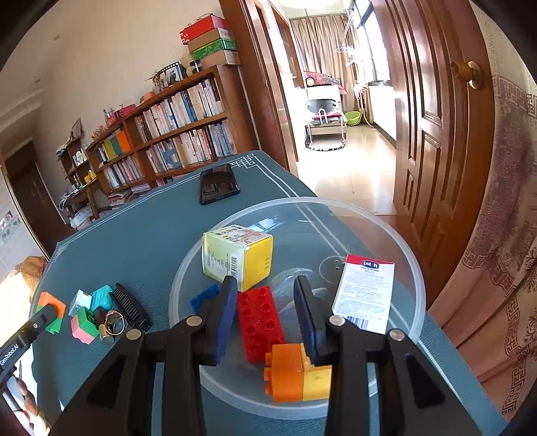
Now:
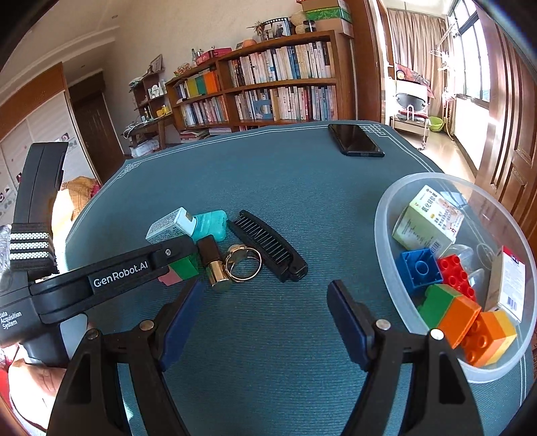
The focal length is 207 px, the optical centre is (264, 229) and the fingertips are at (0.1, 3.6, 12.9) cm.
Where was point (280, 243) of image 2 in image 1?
[133, 306]
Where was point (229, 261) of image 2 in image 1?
[107, 323]
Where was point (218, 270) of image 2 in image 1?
[103, 330]
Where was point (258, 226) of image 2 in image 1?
[124, 294]
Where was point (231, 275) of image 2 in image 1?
[109, 332]
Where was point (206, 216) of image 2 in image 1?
[98, 292]
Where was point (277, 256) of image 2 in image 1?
[131, 315]
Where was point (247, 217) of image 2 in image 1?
[119, 288]
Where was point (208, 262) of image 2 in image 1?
[98, 325]
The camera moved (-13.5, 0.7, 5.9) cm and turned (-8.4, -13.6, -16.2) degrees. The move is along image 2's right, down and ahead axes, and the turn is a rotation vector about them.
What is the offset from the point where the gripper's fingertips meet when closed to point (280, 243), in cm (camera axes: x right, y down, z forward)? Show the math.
Match in image 1: (133, 306)
Lens distortion: too large to triangulate
Depth by eye ~ 18.3 cm
Right of the camera = (x - centre x) * depth / focal length = (280 - 264) * 18.3 / 207 = 1.4 cm
Down from the camera = (y - centre y) * depth / focal length = (243 - 229) * 18.3 / 207 = 1.2 cm
From the fingertips = (right, down, depth) - fingertips = (1.4, 1.2, 18.3) - (0.1, 3.6, 12.9) = (1.3, -2.4, 5.4) cm
Between the fingers? no
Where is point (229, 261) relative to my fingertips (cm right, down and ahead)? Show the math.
Match in image 1: (107, 323)
Lens distortion: too large to triangulate
Depth by eye ~ 17.5 cm
Right of the camera = (x - centre x) * depth / focal length = (229 - 264) * 17.5 / 207 = -3.0 cm
Down from the camera = (y - centre y) * depth / focal length = (261 - 229) * 17.5 / 207 = 2.7 cm
From the fingertips = (right, down, depth) - fingertips = (-3.0, 2.7, 17.5) - (0.1, 3.6, 12.9) = (-3.1, -0.9, 4.6) cm
Between the fingers? no
